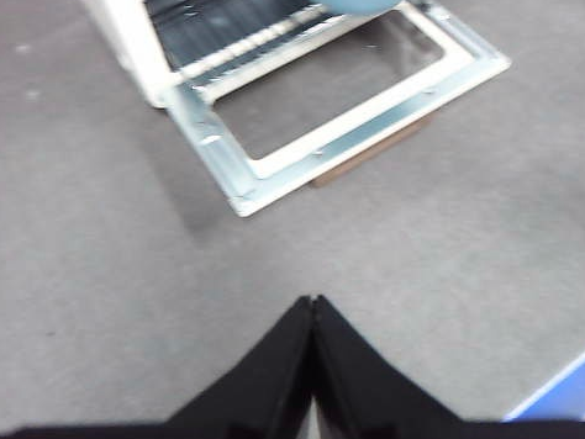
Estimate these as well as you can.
Could you estimate how far the bare table near [56, 226] is from the camera? Round it. Say it as you would aloud. fifty-two centimetres
For this image, is pixel [101, 22] less than 20 centimetres away from the camera? no
what depth is pixel [199, 141] at
Round it. Say it as you would aloud. forty-nine centimetres
How far away from the viewer does pixel [67, 28] sit? Round it. Say it as you would aloud. sixty-four centimetres
In terms of distance to the camera, which is greater: pixel [130, 118] or pixel [359, 237]? pixel [130, 118]
Give the depth of pixel [448, 266] relative to the camera. Round it. Say it as you would aloud. forty-seven centimetres
